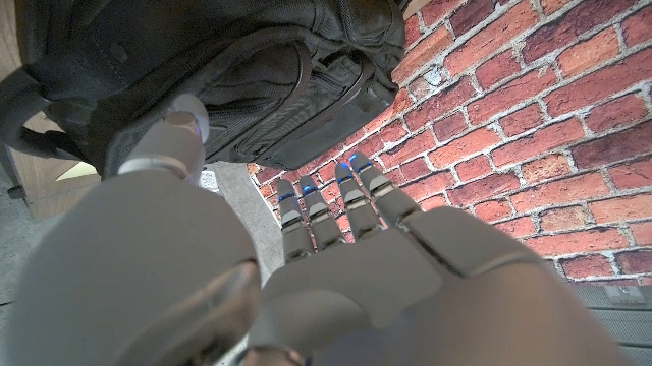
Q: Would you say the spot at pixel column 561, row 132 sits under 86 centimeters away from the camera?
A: yes
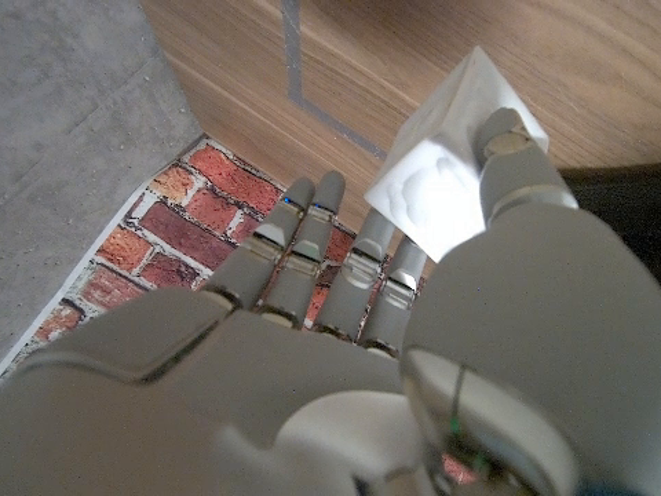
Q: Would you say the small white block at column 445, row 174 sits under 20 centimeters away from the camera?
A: yes
